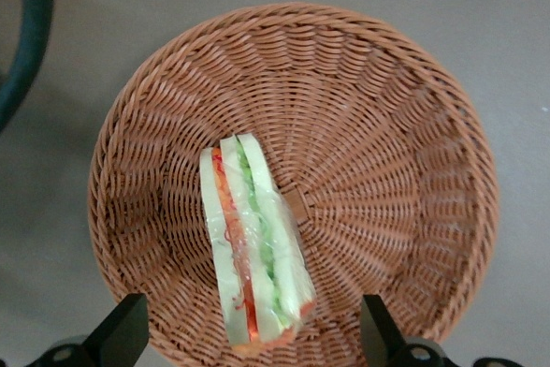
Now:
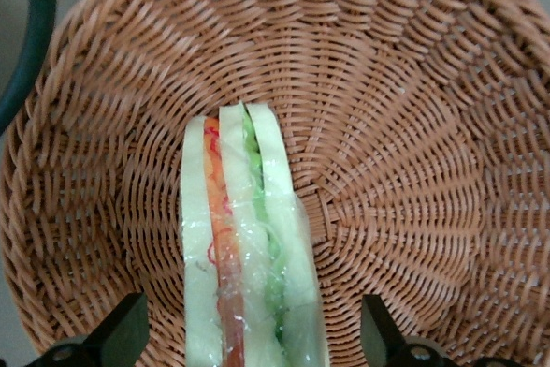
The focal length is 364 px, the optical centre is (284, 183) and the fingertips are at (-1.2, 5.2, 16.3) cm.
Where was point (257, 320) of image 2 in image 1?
[257, 267]
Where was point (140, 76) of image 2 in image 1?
[164, 127]
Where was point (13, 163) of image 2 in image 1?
[95, 198]
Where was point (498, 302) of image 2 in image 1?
[437, 246]
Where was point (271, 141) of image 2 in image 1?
[257, 159]
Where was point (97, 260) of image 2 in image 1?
[154, 256]
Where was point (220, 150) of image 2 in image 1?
[223, 169]
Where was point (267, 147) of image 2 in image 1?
[254, 163]
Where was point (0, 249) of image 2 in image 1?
[95, 254]
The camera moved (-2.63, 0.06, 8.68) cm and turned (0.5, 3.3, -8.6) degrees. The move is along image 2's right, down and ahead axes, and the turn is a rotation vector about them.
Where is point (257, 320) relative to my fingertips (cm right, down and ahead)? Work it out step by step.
In image 1: (257, 267)
Lens distortion: small
Corrected for the turn = (257, 267) rotated by (-0.5, -3.3, 8.6) degrees = (223, 264)
Shift in y = 264 - 320 = -56 px
Pixels from centre = 264 - 183 = 81 px
Depth = (focal length * move down - pixels from centre * move ahead) / shift = (364 * 0.06 - 81 * 8.68) / (-56) = (21.84 - 703.08) / (-56) = -681.24 / (-56) = 12.2 cm
Right of the camera = (x - centre x) * depth / focal length = (257 - 284) * 12.2 / 364 = -0.9 cm
Down from the camera = (y - centre y) * depth / focal length = (320 - 183) * 12.2 / 364 = 4.6 cm
Offset = (right, down, depth) - fingertips = (-0.9, 4.6, 12.2) - (-1.2, 5.2, 16.3) = (0.3, -0.6, -4.1) cm
Would closing now pinch that exact spot? maybe
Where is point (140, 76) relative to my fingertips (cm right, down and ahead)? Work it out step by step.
In image 1: (164, 127)
Lens distortion: small
Corrected for the turn = (164, 127) rotated by (-0.5, -3.3, 8.6) degrees = (150, 110)
Shift in y = 110 - 76 = 34 px
Pixels from centre = 110 - 183 = -73 px
Depth = (focal length * move down - pixels from centre * move ahead) / shift = (364 * 0.06 - (-73) * 8.68) / 34 = (21.84 - (-633.64)) / 34 = 655.48 / 34 = 19.3 cm
Right of the camera = (x - centre x) * depth / focal length = (140 - 284) * 19.3 / 364 = -7.6 cm
Down from the camera = (y - centre y) * depth / focal length = (76 - 183) * 19.3 / 364 = -5.7 cm
Offset = (right, down, depth) - fingertips = (-7.6, -5.7, 19.3) - (-1.2, 5.2, 16.3) = (-6.4, -10.9, 3.0) cm
Would closing now pinch that exact spot? no
